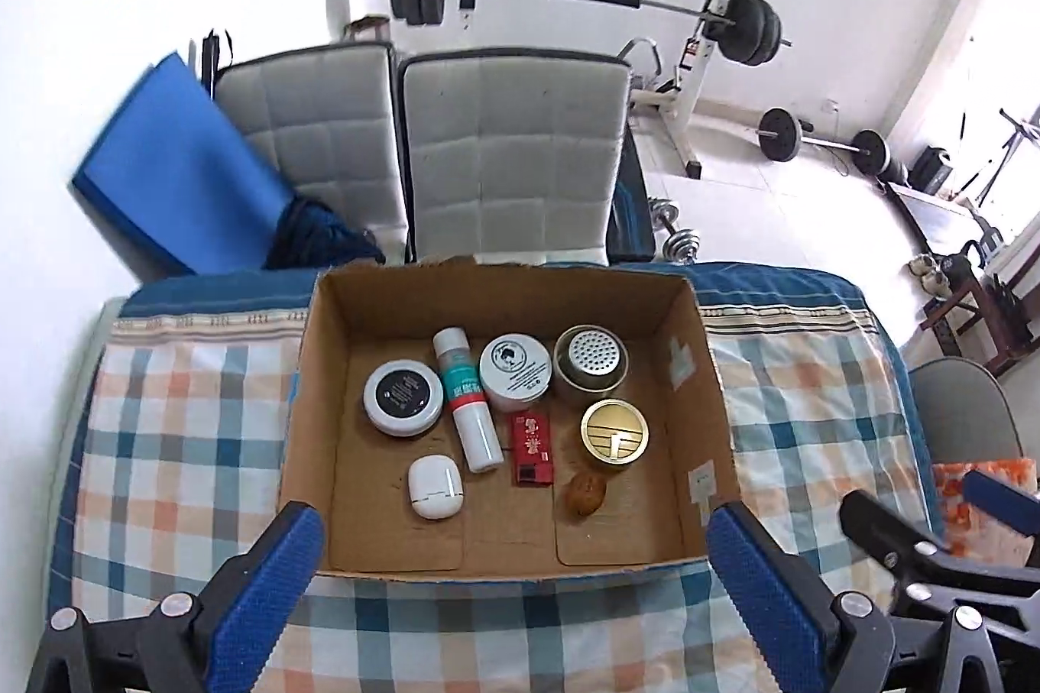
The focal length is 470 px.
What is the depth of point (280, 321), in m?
0.482
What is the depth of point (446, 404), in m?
0.452
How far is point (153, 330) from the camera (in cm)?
46.1
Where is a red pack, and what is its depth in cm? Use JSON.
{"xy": [529, 425], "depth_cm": 44.3}
